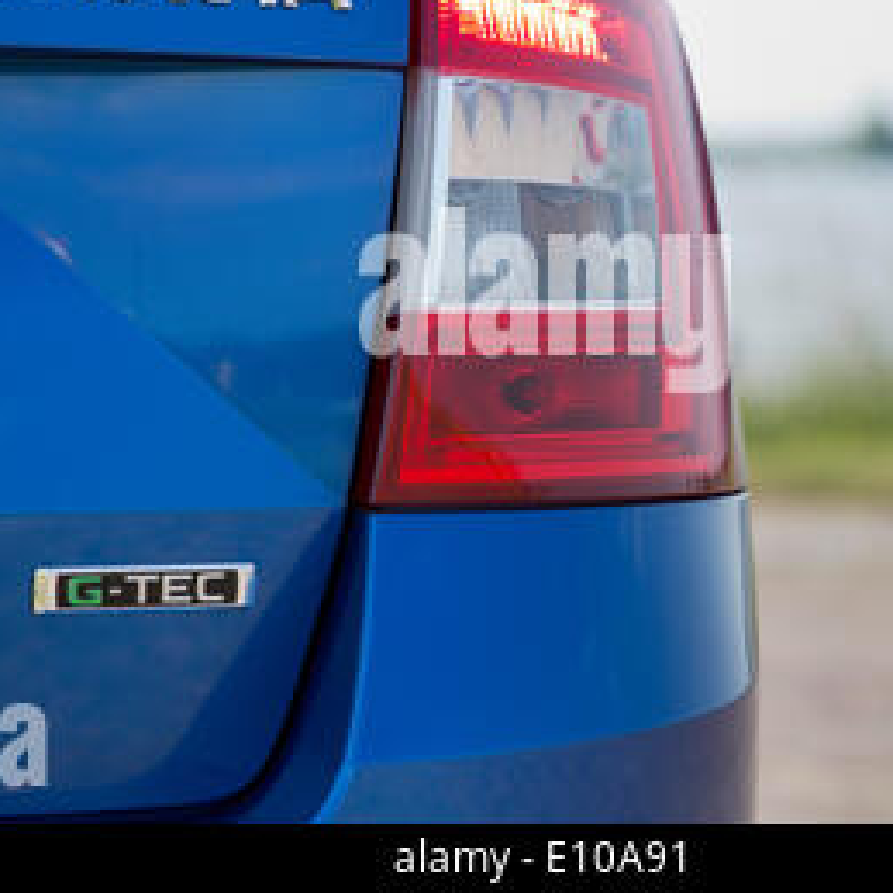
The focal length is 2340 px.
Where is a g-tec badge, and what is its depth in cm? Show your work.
Position in the image: (146, 587)
Opposite edges: (36, 591), (253, 584)
Size in the image = sqrt((253 - 36)^2 + (591 - 584)^2) = 217 px
Physical size ≈ 13.0 cm
Distance from the camera = focal length * physical size / size in the image = 2340 * 13.0 / 217 = 140.2 cm
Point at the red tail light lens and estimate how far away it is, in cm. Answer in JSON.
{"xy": [543, 229], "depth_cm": 148.7}
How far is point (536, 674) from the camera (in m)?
1.452
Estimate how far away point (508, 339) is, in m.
1.474
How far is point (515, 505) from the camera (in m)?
1.458
